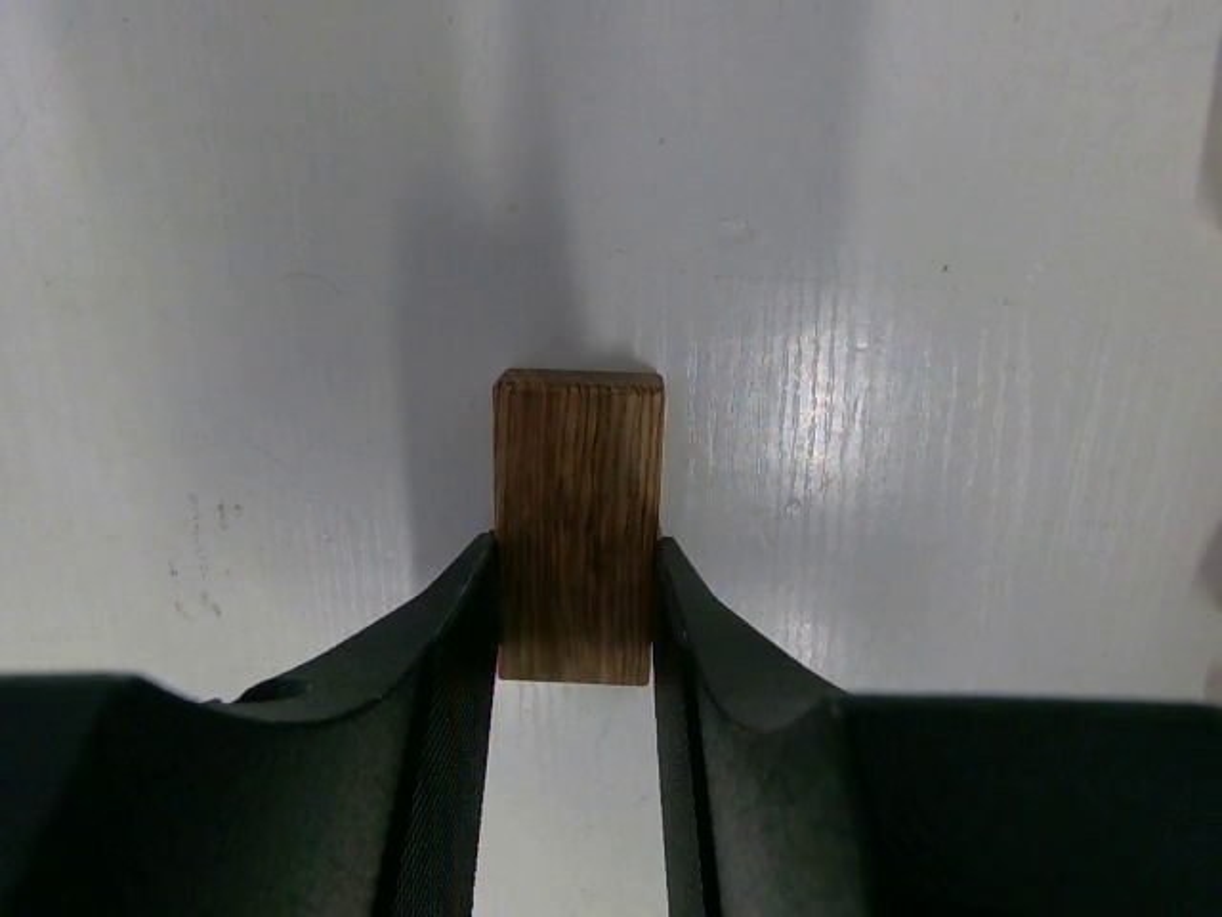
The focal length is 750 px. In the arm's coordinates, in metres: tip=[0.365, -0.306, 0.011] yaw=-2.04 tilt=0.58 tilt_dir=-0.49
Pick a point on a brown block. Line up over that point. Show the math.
Brown block: pixel (579, 434)
Where the gripper would land: (578, 552)
Error right in the image ~ 0.001 m
Error up in the image ~ 0.027 m
Image right, in the arm's axes = (cos(yaw), sin(yaw)) = (cos(-2.04), sin(-2.04)) = (-0.452, -0.892)
Image up, in the arm's axes = (-sin(yaw), cos(yaw)) = (0.892, -0.452)
Move = error right * image right + error up * image up = 0.001 * (-0.452, -0.892) + 0.027 * (0.892, -0.452) = (0.024, -0.013) m
Target = tip + move = (0.365, -0.306) + (0.024, -0.013) = (0.389, -0.319) m
Length of the move = sqrt(0.024**2 + (-0.013)**2) = 0.027 m
Lined up before the move (within 0.02 m)? 0.027 >= 0.02, so no
